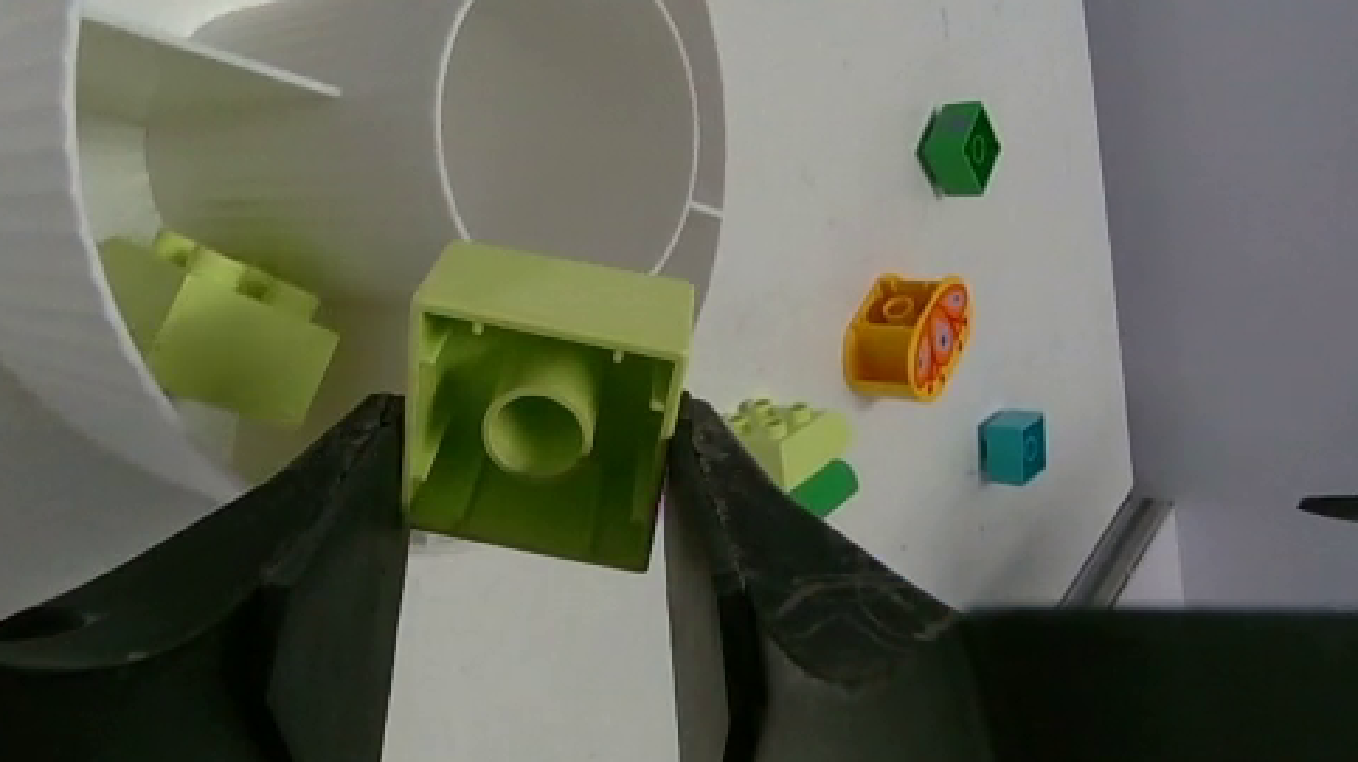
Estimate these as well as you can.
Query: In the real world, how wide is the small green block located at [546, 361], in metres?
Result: 0.032 m
